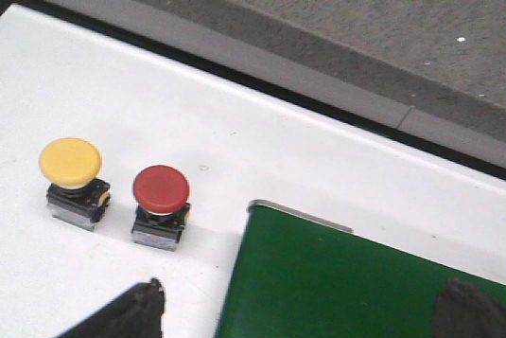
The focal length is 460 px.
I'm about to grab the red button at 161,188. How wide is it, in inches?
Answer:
Around 1.4 inches, I'd say.
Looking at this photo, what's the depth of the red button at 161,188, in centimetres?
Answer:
Around 32.5 centimetres.
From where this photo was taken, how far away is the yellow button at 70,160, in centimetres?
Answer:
Around 31.7 centimetres.
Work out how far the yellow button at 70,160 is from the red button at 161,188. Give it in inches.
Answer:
About 2.4 inches, straight-line.
